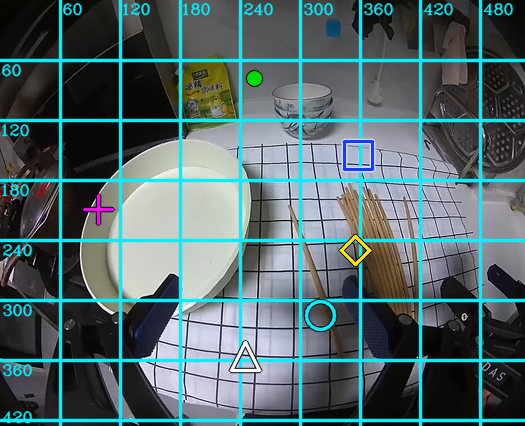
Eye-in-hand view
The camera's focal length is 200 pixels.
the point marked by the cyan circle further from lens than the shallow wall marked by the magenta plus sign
no
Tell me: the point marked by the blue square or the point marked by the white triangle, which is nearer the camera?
the point marked by the white triangle
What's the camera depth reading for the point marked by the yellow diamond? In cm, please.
~27.2 cm
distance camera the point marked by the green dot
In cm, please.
~38.2 cm
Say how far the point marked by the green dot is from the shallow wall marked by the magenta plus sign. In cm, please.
~42.8 cm
